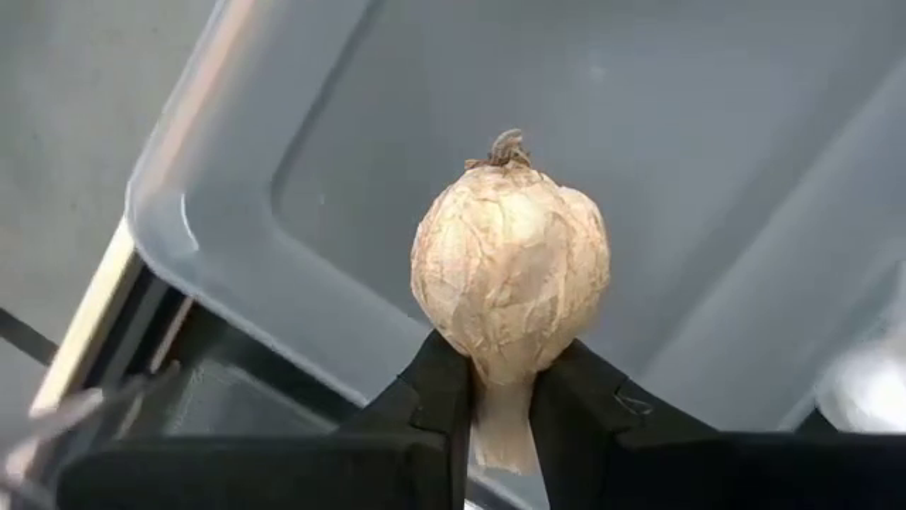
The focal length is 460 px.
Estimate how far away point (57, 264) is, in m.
1.162
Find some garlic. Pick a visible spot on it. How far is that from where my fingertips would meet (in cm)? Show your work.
Where the fingertips would meet: at (499, 339), depth: about 11.0 cm
Garlic: at (511, 252), depth: about 7.9 cm
Forward = object depth - fingertip depth = 7.9 - 11.0 = -3.1 cm
Right of the fingertips: about -0.1 cm
Down from the fingertips: about -2.0 cm
Straight-line distance = sqrt(forward^2 + right^2 + down^2) = sqrt((-3.1)^2 + (-0.1)^2 + (-2.0)^2) = 3.7 cm
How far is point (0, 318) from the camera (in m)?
1.207
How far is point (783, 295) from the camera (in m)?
0.180
